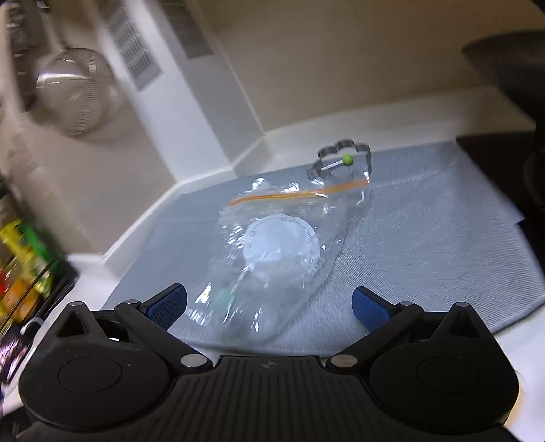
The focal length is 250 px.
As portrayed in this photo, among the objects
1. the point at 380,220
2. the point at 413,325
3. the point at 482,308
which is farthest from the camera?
the point at 380,220

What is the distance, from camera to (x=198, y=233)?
1.116 ft

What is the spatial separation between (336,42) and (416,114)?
0.188 meters

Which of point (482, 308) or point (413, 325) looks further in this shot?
point (482, 308)

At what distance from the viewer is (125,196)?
39.8 centimetres

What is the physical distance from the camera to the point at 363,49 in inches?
13.23

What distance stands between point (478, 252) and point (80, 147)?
52.4 cm

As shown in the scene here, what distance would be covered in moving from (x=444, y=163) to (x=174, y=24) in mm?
471

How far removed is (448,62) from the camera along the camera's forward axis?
289 mm

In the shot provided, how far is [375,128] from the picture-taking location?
410 mm

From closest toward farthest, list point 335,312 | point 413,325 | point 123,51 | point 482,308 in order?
point 413,325, point 482,308, point 335,312, point 123,51

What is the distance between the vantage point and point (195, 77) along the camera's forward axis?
362 mm

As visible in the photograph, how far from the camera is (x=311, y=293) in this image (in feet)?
0.648

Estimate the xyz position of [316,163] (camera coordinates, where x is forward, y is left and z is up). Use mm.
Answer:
(355, -61, 96)

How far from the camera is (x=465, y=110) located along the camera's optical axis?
318 millimetres

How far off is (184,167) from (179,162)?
15 mm

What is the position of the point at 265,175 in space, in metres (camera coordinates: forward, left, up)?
(0.399, 0.013, 0.087)

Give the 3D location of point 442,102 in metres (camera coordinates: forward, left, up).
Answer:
(0.333, -0.295, 0.225)

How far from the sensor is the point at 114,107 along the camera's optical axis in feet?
1.179

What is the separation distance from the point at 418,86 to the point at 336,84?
152 mm

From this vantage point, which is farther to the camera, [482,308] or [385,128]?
[385,128]

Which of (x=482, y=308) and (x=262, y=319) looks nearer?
(x=482, y=308)

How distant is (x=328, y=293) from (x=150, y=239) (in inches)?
13.27
